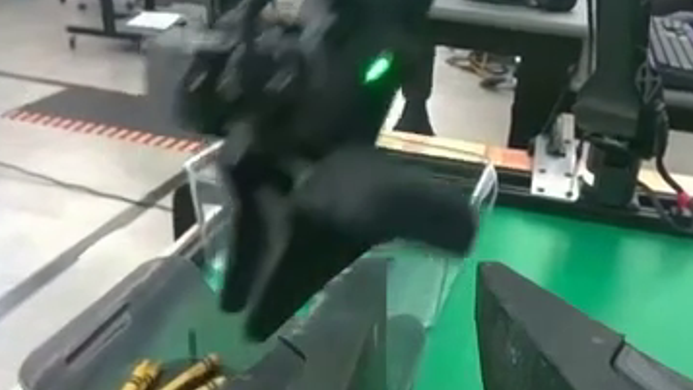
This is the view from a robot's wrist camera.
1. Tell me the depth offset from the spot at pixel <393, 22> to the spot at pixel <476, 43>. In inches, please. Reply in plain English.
Roughly 28 inches.
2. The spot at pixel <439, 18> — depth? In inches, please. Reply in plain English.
Roughly 39 inches.
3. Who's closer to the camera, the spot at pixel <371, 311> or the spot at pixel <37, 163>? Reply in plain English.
I'd say the spot at pixel <371, 311>.
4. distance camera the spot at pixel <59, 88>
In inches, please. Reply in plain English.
Depth: 138 inches.
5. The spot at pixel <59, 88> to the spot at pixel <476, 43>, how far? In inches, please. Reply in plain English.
Roughly 123 inches.
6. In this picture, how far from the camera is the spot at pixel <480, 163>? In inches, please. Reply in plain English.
It's roughly 30 inches from the lens.
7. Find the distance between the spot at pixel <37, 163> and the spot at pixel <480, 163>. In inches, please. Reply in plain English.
I'd say 95 inches.
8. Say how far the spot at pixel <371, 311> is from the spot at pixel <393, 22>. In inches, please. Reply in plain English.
Best guess: 8 inches.
